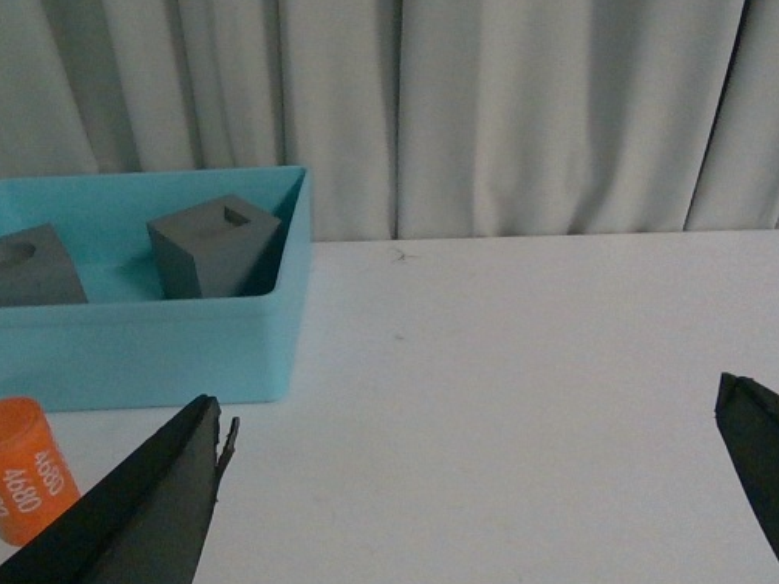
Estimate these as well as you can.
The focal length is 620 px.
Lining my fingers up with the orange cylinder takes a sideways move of 0.23 meters left.
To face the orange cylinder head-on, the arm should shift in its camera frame down.
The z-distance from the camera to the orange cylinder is 0.35 meters.
